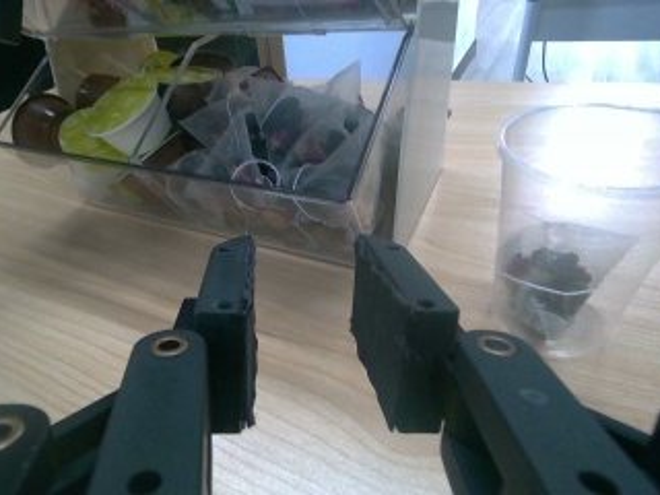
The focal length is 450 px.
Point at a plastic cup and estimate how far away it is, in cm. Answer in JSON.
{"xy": [603, 161], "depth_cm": 18.6}
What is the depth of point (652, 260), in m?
0.16
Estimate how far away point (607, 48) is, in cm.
197.6
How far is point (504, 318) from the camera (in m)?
0.21
